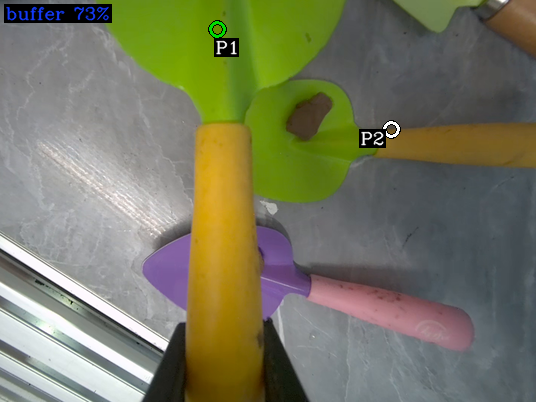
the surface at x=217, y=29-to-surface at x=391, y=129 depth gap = 4.2 in
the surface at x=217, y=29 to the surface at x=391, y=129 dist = 5.5 in
